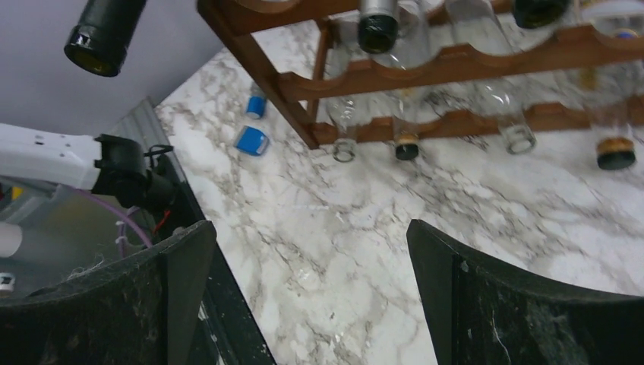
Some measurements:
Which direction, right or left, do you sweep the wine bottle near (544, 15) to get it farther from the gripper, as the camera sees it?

right

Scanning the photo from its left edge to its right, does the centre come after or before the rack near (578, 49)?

before

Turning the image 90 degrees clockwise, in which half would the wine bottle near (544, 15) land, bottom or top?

bottom

